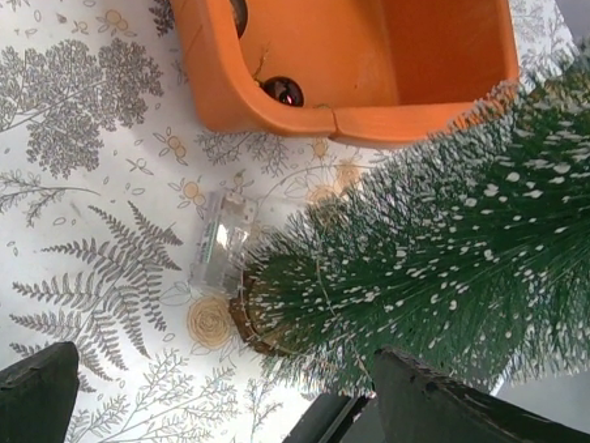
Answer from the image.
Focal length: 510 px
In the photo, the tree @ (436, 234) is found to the right of the gripper.
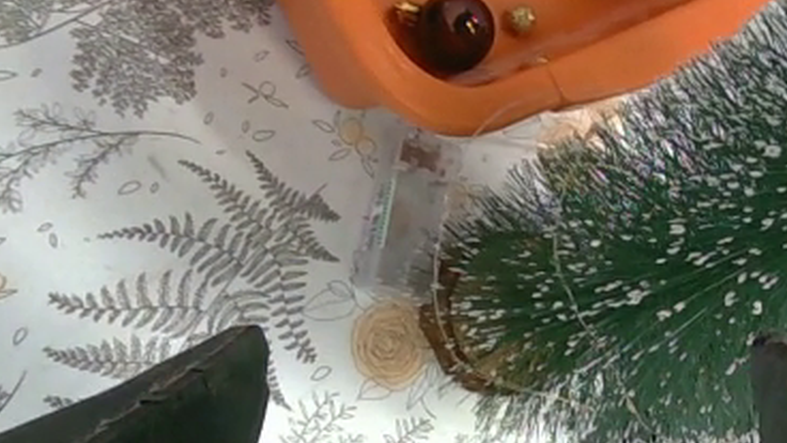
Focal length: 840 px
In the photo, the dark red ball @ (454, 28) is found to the left of the gripper.
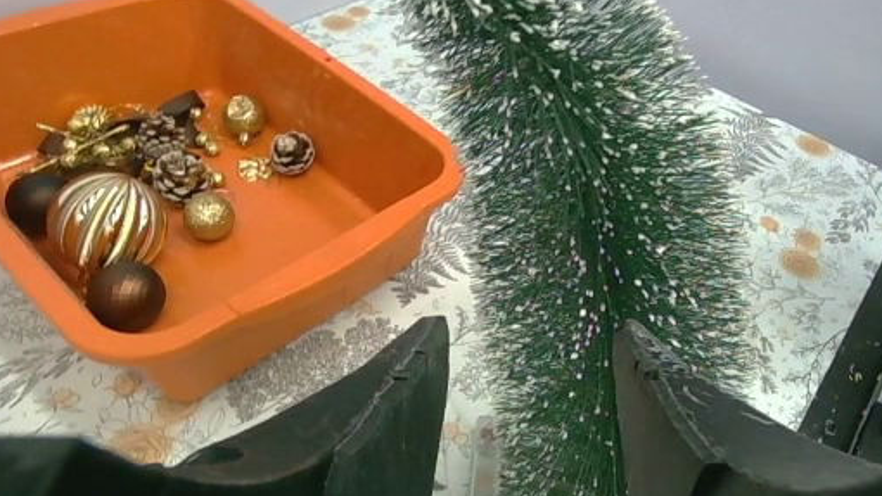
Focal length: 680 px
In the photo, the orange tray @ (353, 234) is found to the left of the gripper.
